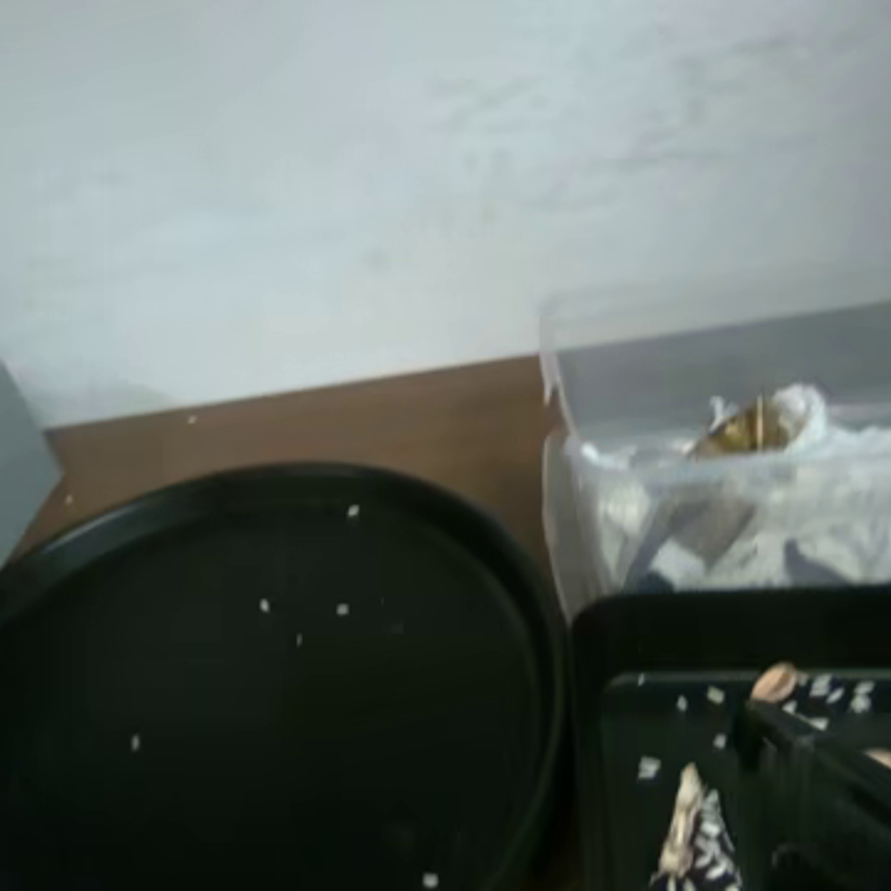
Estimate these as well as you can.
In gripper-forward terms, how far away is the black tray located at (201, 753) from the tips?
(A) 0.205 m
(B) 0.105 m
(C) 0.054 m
A
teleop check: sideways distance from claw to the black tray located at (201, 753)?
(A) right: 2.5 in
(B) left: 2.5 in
B
